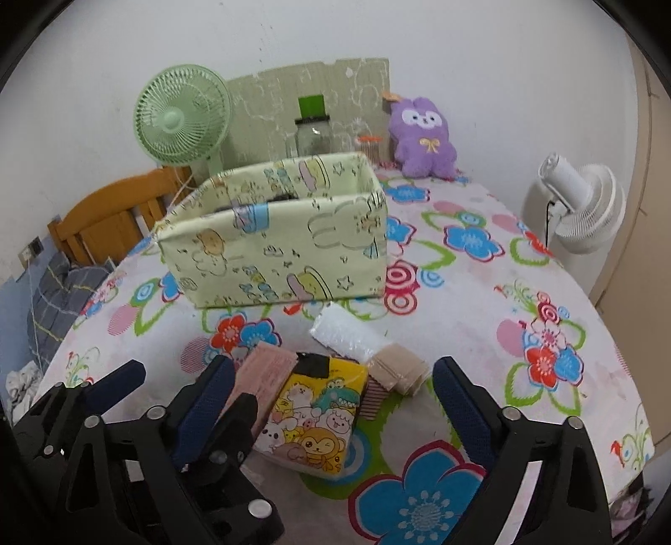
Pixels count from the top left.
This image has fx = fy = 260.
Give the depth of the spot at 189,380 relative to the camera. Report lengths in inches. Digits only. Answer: 7.1
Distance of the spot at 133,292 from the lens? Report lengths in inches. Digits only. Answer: 11.3
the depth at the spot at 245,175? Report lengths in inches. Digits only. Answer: 11.4
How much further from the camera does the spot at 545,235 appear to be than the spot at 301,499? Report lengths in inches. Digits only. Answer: 16.3
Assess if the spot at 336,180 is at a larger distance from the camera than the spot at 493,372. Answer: yes
